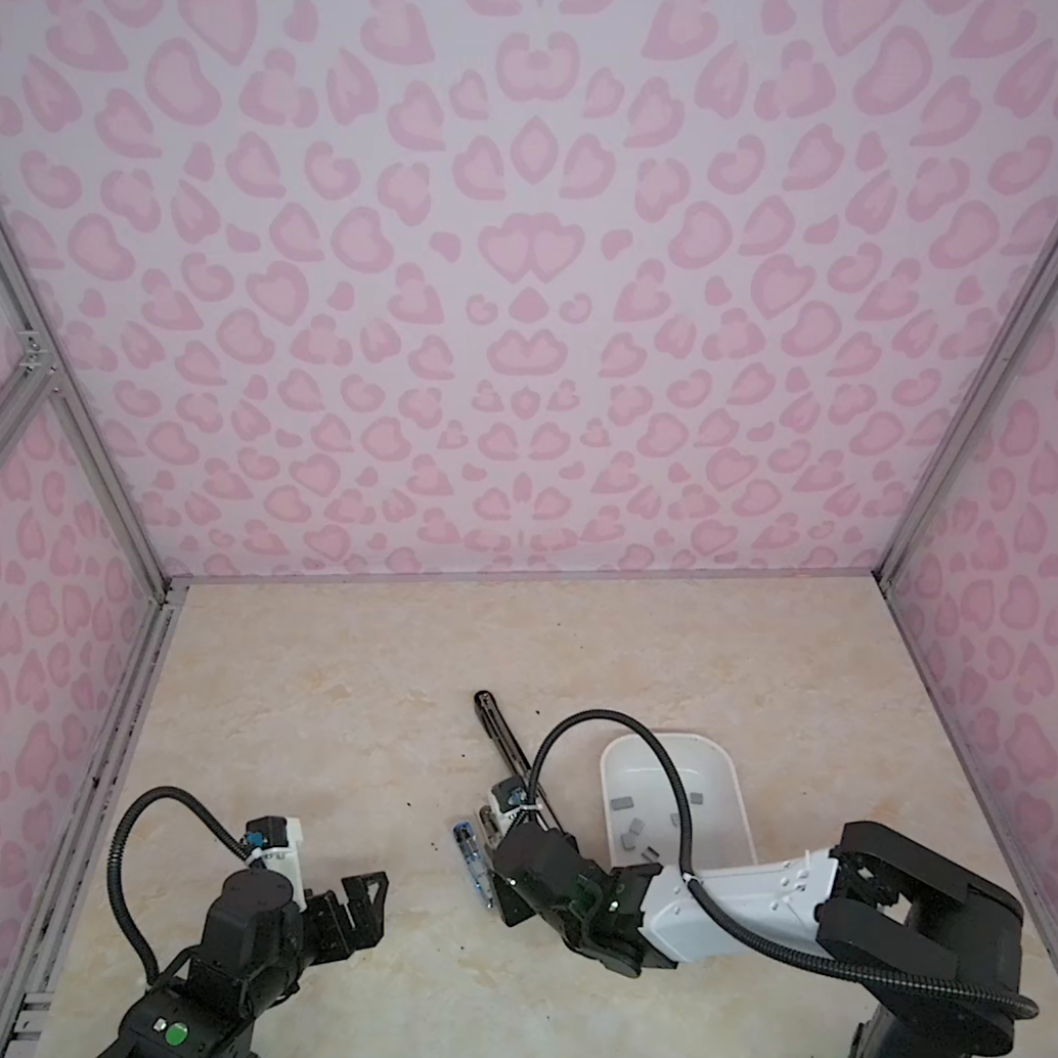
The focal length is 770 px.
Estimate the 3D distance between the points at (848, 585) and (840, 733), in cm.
30.0
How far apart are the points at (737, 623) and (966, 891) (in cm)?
72.3
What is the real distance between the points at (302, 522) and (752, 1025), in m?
0.90
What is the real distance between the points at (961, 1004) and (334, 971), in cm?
62.0
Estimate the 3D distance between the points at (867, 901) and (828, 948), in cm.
6.4
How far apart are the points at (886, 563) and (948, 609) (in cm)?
13.4
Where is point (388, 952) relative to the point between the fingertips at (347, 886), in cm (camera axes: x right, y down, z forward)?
3.8, 8.8, 4.6
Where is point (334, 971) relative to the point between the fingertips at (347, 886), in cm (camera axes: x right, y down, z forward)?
-2.1, 10.5, 3.4
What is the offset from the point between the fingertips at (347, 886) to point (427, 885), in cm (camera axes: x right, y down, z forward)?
7.8, 3.0, 9.8
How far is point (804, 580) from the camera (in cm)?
123.5
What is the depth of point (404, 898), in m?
0.91
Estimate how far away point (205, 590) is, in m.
1.24
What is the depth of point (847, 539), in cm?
121.8
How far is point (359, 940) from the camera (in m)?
0.73
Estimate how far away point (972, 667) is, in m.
1.08
